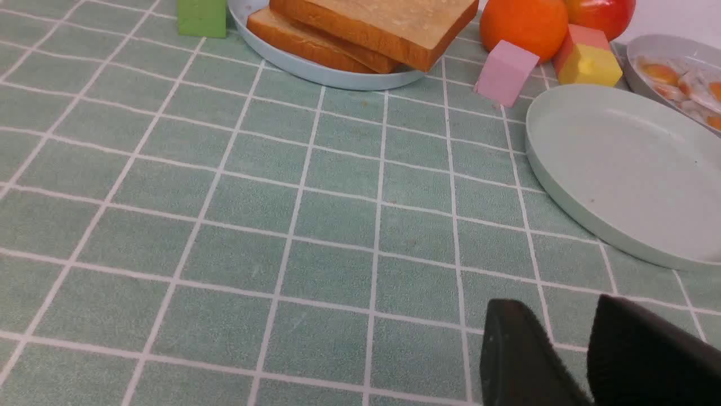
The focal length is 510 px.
Of the pair the spot at pixel (95,295) and the spot at pixel (423,70), the one farther out is the spot at pixel (423,70).
From where the picture was taken, the spot at pixel (633,365) is about 0.098 meters away.
The estimated distance from the spot at pixel (299,94) to the spot at pixel (249,65) is 0.046 meters.
The spot at pixel (306,339) sits 0.228 meters from the camera.
The spot at pixel (249,65) is at a depth of 0.371 meters.
Along the camera's viewing axis, the spot at pixel (299,94) is 0.361 meters out.
